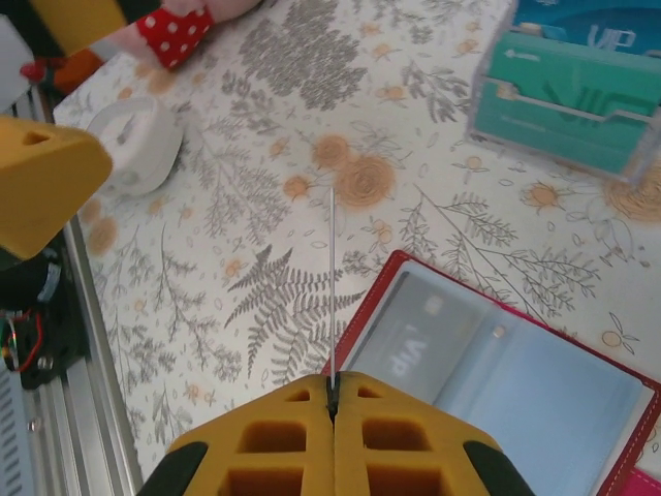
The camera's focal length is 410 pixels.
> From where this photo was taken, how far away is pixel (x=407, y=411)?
Maybe 7.2 centimetres.
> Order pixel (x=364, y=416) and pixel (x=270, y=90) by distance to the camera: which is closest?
Pixel (x=364, y=416) is the nearer one.
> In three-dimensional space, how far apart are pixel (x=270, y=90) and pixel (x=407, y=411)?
I'd say 35.4 centimetres.
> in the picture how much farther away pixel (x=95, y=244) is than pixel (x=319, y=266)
Around 10.1 centimetres deeper.
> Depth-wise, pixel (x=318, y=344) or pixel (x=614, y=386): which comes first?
Pretty sure it's pixel (x=614, y=386).
